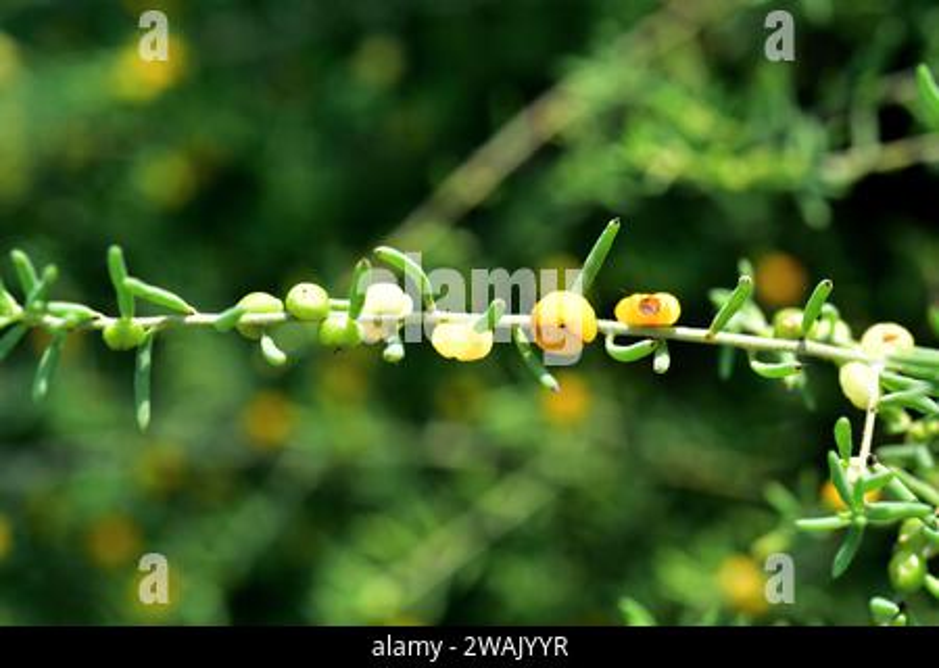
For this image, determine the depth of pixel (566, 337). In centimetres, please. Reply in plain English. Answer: 16.2 centimeters, roughly.
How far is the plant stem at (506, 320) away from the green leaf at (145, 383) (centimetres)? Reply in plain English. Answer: I'd say 3.5 centimeters.
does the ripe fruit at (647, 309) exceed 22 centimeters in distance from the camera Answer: nope
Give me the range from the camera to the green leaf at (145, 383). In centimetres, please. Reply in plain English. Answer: Roughly 17.0 centimeters.
